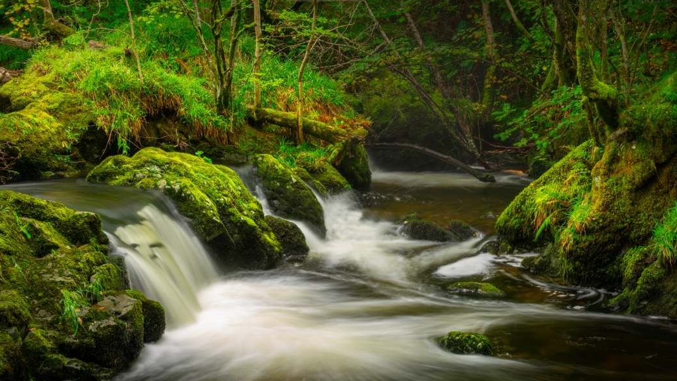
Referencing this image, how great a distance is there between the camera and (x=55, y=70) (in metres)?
10.2

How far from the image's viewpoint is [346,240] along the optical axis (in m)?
9.33

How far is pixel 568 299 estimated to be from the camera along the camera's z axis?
5876 mm

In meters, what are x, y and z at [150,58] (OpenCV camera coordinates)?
(-4.28, -3.00, 12.08)

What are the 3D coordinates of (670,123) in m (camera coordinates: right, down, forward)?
(3.49, -0.70, 5.66)

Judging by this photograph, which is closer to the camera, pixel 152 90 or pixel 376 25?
pixel 152 90

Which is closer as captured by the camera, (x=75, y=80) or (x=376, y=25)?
(x=75, y=80)

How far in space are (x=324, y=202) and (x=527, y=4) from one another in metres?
5.61

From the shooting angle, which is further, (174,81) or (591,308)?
(174,81)

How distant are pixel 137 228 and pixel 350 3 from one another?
10.3 metres

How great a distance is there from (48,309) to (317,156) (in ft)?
26.5

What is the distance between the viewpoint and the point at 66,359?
3673 millimetres

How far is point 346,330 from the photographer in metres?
5.41

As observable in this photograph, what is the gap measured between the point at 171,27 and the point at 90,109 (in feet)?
13.4

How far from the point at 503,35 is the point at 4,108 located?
12128mm

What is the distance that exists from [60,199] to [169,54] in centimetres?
679

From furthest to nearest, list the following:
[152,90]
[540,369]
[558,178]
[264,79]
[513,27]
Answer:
[513,27] → [264,79] → [152,90] → [558,178] → [540,369]

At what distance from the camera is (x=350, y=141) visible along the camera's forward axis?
1195 cm

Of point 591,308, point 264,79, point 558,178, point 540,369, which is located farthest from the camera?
point 264,79

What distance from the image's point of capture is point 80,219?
4970 mm

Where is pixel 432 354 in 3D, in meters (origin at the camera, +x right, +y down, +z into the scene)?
(0.84, 1.47, 4.74)

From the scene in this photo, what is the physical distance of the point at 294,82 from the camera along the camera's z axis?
12787 mm

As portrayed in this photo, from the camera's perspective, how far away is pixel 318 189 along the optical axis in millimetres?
10777
